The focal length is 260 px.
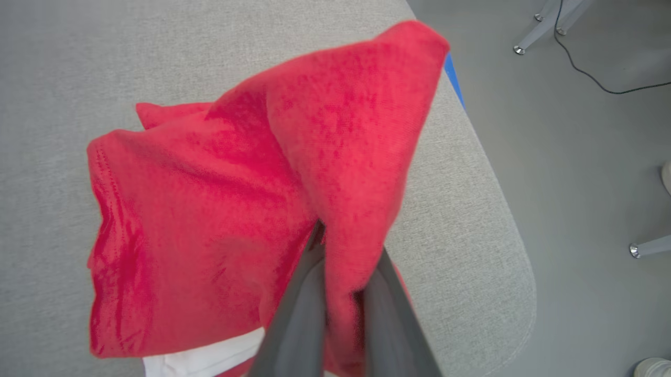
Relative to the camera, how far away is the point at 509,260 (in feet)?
0.676

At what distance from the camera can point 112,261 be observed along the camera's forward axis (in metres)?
0.158

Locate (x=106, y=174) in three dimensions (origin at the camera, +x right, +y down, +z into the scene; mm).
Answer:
(-149, -8, 164)

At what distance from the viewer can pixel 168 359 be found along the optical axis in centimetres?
15.7

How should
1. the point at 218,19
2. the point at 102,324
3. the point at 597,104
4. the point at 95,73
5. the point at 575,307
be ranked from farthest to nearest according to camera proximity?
the point at 597,104 → the point at 575,307 → the point at 218,19 → the point at 95,73 → the point at 102,324

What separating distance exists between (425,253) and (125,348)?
212 millimetres

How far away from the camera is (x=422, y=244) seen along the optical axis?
0.207 metres

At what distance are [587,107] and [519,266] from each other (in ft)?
3.287

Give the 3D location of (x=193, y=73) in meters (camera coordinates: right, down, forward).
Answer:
(-0.119, -0.096, 0.214)

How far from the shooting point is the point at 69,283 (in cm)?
15.9

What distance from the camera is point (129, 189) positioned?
165mm

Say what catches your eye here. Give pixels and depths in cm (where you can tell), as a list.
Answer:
- worktop (79, 52): 20.9 cm
- blue strip (454, 78)

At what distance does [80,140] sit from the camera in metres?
0.184

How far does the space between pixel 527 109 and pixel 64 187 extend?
1.079m

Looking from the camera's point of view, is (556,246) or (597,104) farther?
(597,104)

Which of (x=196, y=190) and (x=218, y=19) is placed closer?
(x=196, y=190)

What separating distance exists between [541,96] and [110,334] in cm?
115.8

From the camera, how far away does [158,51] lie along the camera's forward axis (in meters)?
0.218
